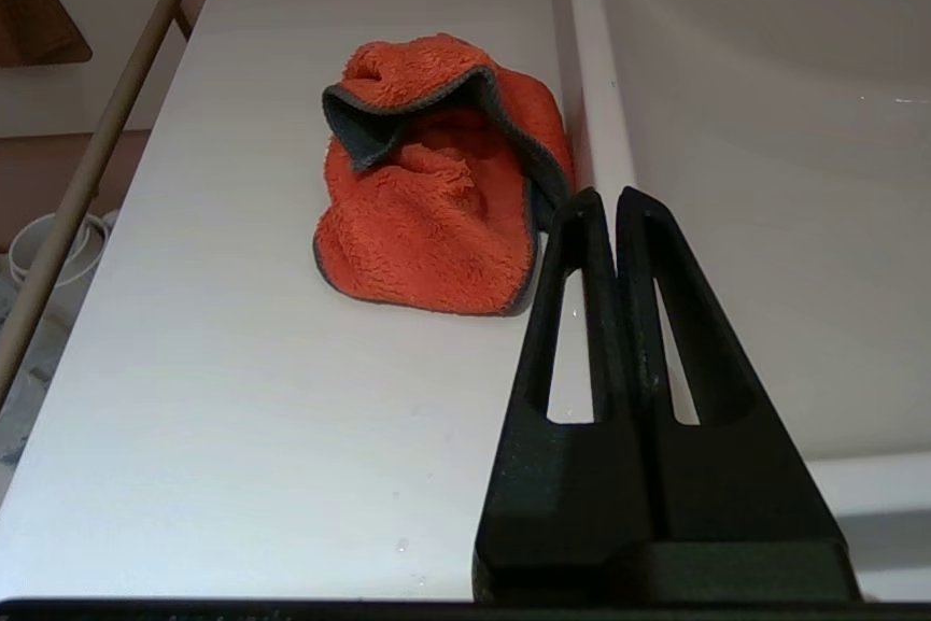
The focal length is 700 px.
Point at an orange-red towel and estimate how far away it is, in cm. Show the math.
Location: (448, 154)
Edges: (437, 310), (454, 38)
Apparent size = √((454 - 437)² + (310 - 38)²) = 273 px
Real size ≈ 11.0 cm
Distance = focal length · real size / apparent size = 700 · 11.0 / 273 = 28.2 cm
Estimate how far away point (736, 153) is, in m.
0.401
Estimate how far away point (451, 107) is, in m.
0.285
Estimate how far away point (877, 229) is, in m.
0.384
